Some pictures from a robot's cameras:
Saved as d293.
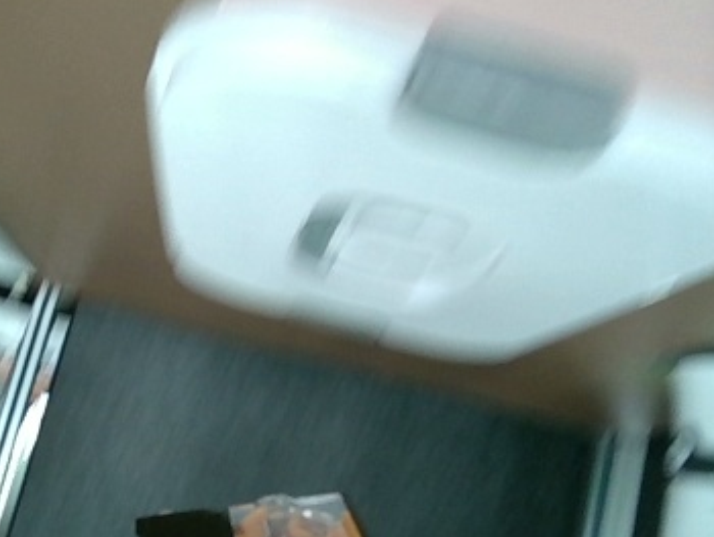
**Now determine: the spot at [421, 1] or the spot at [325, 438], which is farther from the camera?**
The spot at [325, 438]

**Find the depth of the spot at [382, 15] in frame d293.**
25.3 centimetres

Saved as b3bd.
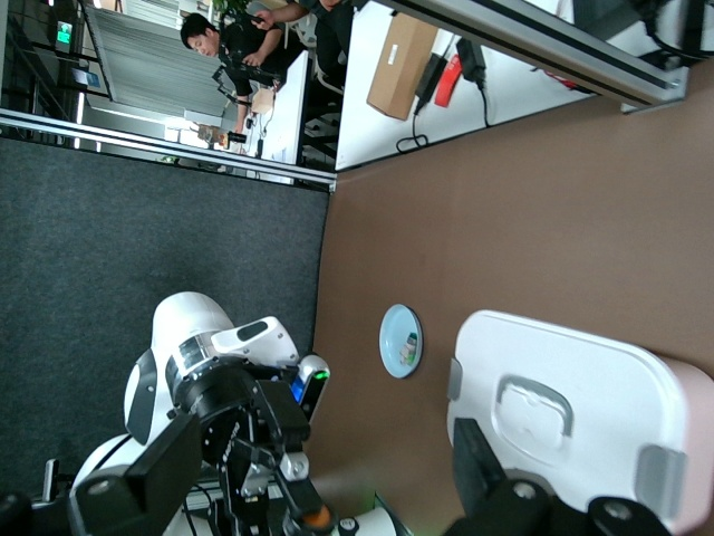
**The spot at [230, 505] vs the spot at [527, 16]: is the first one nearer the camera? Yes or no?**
Yes

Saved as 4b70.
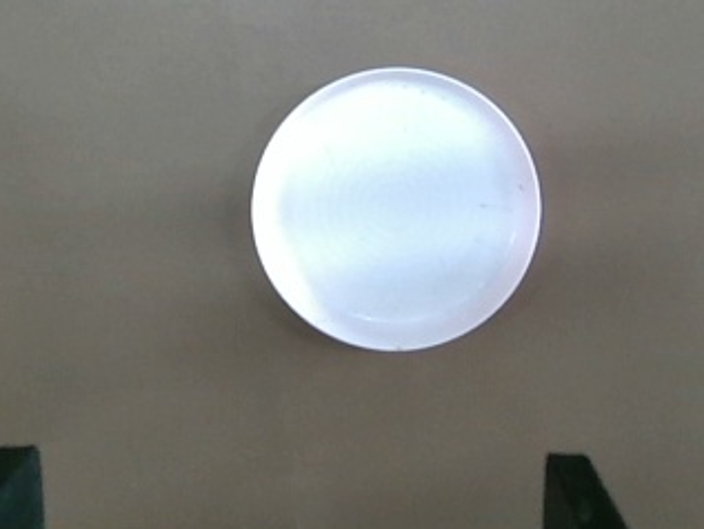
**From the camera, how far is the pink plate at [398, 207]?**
56.7 centimetres

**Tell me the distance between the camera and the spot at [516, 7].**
53.6 centimetres

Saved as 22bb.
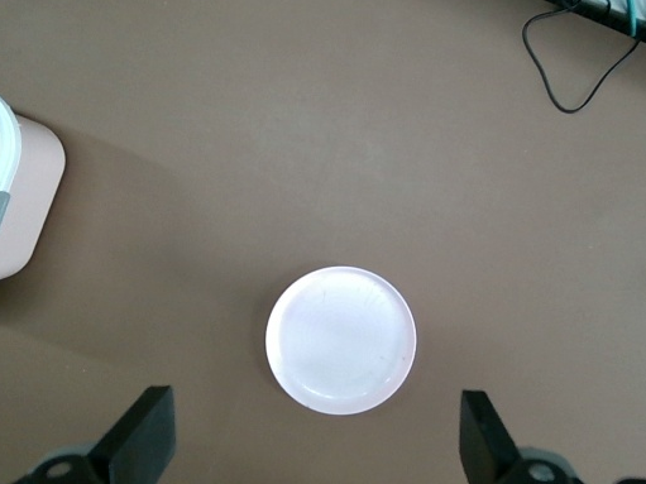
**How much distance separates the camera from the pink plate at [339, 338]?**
62.4 centimetres

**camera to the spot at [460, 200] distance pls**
61.2 centimetres

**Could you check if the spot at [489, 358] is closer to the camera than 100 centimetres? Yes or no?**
Yes

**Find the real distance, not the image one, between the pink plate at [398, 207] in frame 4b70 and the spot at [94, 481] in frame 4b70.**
28.9 centimetres

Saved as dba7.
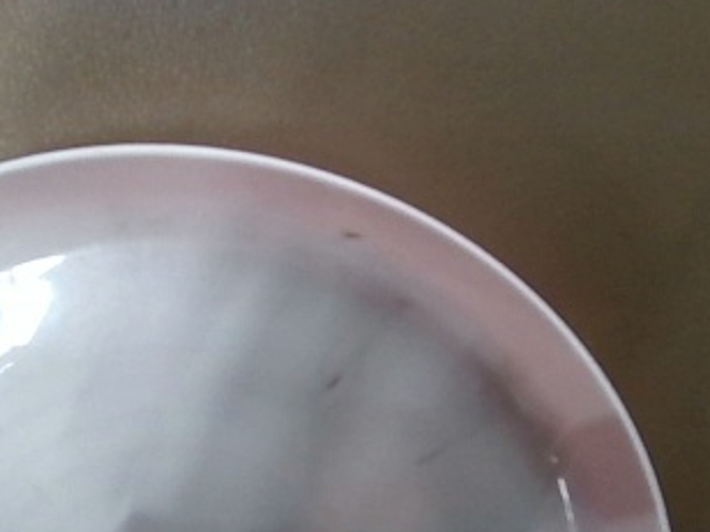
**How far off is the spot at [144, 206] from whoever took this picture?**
15.0 centimetres

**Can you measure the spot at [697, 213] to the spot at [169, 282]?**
9.7 centimetres

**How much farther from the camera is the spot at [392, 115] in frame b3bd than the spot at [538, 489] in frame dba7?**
101.8 centimetres

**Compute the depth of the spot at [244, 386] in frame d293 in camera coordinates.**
158.7 centimetres

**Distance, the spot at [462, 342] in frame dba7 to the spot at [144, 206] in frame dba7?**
6.1 centimetres

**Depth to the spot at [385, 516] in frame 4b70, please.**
63.0 centimetres

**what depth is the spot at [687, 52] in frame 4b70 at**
54.3 centimetres

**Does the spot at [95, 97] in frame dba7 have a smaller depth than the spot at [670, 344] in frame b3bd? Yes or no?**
Yes

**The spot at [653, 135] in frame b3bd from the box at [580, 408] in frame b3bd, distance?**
39.1 centimetres

